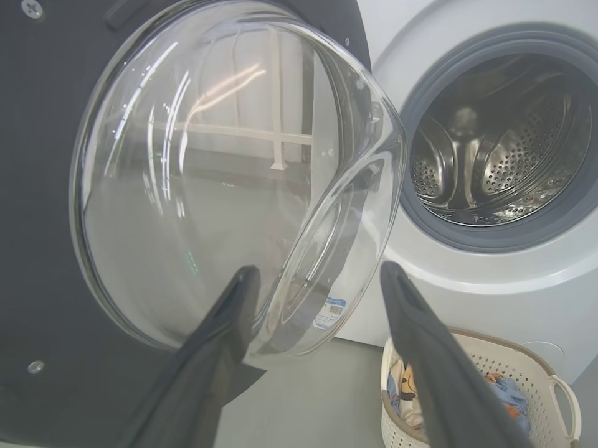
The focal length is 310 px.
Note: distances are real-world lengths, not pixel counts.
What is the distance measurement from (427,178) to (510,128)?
13.6 centimetres

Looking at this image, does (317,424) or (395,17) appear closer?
(395,17)

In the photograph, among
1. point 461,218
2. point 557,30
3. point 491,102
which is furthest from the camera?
point 461,218

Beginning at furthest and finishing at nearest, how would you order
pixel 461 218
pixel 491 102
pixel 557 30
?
pixel 461 218
pixel 491 102
pixel 557 30

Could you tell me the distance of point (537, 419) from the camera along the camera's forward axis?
18.73 inches

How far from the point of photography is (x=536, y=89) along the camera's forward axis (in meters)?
0.375

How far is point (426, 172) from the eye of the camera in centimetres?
47.9

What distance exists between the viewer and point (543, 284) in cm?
48.9

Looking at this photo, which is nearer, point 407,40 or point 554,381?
point 407,40

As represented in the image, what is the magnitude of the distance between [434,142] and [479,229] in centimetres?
17.3

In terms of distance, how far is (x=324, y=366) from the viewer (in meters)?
0.655

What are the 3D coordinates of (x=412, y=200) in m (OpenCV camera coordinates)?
(0.185, -0.039, 0.496)

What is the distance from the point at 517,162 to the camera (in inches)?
17.26

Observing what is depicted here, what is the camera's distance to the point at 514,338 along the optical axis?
55.4cm

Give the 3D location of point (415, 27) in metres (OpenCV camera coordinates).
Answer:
(0.146, -0.249, 0.369)

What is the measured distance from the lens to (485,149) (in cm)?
44.4

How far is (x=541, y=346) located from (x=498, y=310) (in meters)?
0.123

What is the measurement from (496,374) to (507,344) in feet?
0.228

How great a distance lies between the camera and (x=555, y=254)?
0.470 metres

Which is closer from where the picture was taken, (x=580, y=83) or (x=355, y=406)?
(x=580, y=83)

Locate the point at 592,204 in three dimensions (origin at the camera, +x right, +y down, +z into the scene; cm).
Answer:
(43.7, -2.9, 41.6)

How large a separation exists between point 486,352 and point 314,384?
334 mm

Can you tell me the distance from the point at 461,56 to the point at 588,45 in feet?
0.486
